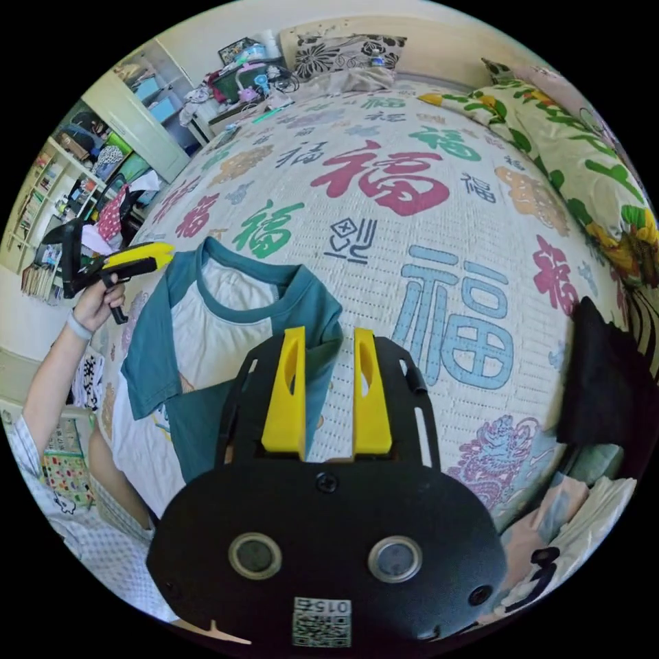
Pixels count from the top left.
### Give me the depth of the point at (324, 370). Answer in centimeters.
The camera sees the point at (324, 370) at a depth of 16.4 centimeters.

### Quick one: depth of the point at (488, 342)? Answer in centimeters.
The camera sees the point at (488, 342) at a depth of 14.6 centimeters.

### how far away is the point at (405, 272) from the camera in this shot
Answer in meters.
Looking through the camera, the point at (405, 272) is about 0.176 meters away.

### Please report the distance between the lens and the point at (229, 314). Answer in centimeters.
Relative to the camera, the point at (229, 314) sits at a depth of 20.6 centimeters.

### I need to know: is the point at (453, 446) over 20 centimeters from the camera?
No

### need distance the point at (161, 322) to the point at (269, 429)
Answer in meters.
As the crow flies, the point at (161, 322) to the point at (269, 429) is 0.302 meters.

